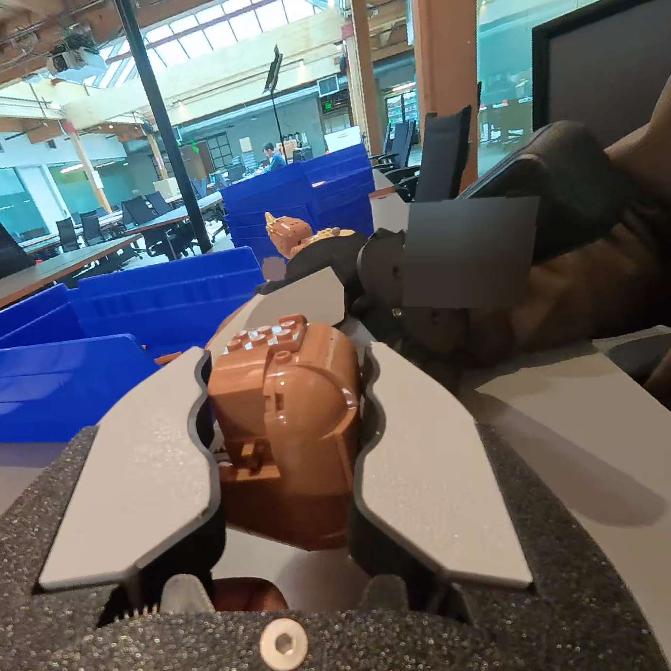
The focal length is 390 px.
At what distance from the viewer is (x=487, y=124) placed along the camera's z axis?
4.54 m

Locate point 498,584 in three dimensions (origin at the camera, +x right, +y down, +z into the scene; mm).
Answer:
(25, 39, 60)

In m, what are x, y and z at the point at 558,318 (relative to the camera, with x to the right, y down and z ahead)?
(0.159, -0.008, 0.314)

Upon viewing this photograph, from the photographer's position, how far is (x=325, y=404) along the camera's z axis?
0.10m

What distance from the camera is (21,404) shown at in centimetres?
29.9

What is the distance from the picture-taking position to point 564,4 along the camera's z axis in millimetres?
3613

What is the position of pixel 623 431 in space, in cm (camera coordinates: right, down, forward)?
(15.7, 5.7, 23.5)

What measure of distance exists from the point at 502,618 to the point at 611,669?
13 millimetres

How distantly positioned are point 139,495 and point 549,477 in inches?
8.35

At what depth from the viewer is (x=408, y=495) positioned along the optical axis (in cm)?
7.3

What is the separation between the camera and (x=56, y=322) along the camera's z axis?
0.46 m

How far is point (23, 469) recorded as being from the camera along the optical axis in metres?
0.29

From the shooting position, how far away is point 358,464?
0.260ft

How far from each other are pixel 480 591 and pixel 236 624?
37 millimetres

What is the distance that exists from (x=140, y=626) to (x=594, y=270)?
1.133 ft

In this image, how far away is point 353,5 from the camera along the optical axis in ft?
16.69
